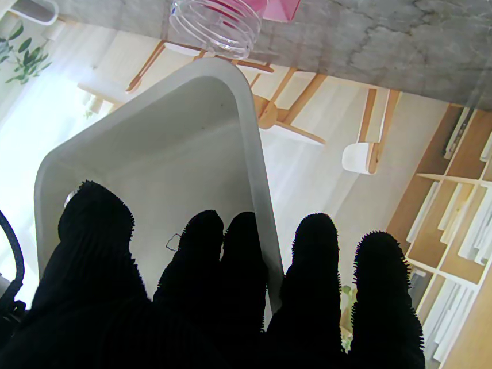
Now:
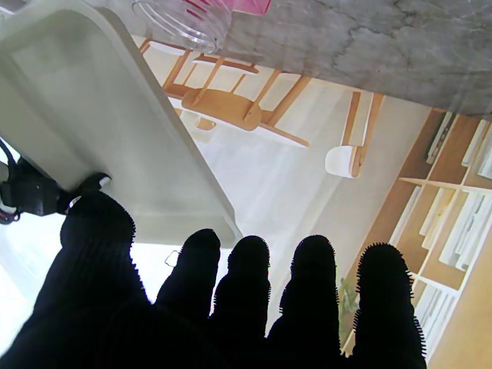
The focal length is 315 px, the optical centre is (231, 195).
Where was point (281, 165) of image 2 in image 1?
[298, 163]
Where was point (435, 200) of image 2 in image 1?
[454, 195]
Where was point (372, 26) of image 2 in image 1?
[389, 25]
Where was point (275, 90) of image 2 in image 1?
[291, 88]
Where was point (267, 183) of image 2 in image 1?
[284, 180]
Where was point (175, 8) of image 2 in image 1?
[210, 20]
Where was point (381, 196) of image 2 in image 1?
[399, 192]
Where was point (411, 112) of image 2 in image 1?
[428, 108]
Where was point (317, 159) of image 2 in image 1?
[334, 156]
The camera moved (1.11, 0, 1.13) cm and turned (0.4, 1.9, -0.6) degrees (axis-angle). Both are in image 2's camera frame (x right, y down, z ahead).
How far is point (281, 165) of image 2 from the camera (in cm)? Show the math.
Match in image 1: (298, 163)
Lens distortion: small
Without the rotation = (298, 163) rotated by (-0.4, -1.9, 0.6) degrees = (287, 166)
Disparity in x = 287 - 281 = 6 px, too small to triangulate
Estimated depth ≈ 47.6 cm
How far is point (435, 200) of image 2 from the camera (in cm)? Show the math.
Match in image 1: (454, 195)
Lens distortion: small
Without the rotation = (454, 195) rotated by (-0.4, -1.9, 0.6) degrees = (439, 199)
Disparity in x = 439 - 435 = 4 px, too small to triangulate
Estimated depth ≈ 38.5 cm
